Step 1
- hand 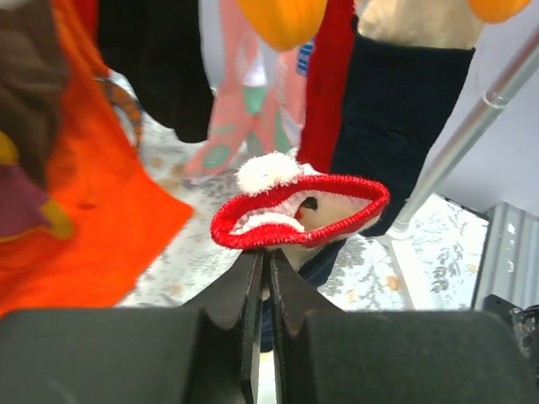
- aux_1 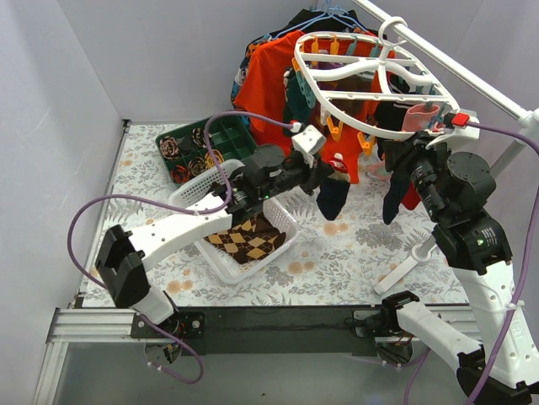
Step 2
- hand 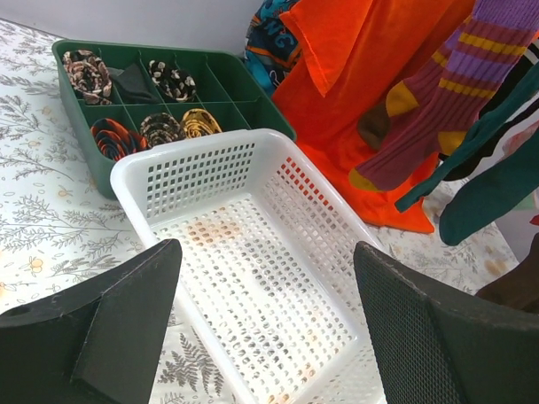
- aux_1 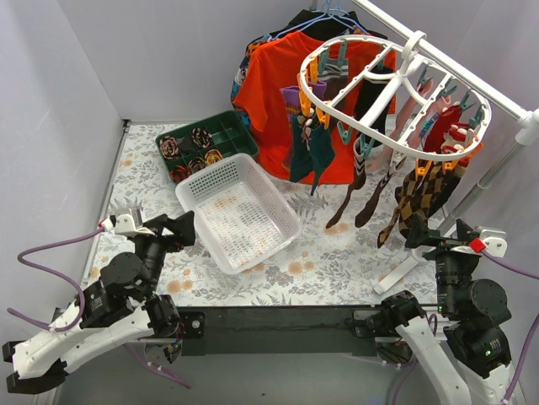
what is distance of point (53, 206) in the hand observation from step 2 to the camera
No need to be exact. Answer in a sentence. Along the camera's viewing axis, point (53, 206) in the hand observation from step 2 is 0.41 metres out.
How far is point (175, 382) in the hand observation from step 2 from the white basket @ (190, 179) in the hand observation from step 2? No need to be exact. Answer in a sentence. The 3D distance between point (175, 382) in the hand observation from step 2 and the white basket @ (190, 179) in the hand observation from step 2 comes to 0.23 metres.
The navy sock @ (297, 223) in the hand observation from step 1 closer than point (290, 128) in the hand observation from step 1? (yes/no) yes
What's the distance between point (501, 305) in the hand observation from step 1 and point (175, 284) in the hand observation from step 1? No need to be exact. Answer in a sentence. In the real scene, point (501, 305) in the hand observation from step 1 and point (175, 284) in the hand observation from step 1 are separated by 0.45 metres, point to point.
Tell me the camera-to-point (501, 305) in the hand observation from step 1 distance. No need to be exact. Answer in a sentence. The camera sees point (501, 305) in the hand observation from step 1 at a depth of 0.48 metres.
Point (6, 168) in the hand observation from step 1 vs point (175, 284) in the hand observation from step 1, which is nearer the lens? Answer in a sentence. Point (6, 168) in the hand observation from step 1 and point (175, 284) in the hand observation from step 1 differ in depth, and the closer of them is point (6, 168) in the hand observation from step 1.
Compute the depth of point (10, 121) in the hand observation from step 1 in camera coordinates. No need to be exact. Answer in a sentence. Looking through the camera, point (10, 121) in the hand observation from step 1 is about 0.34 metres away.
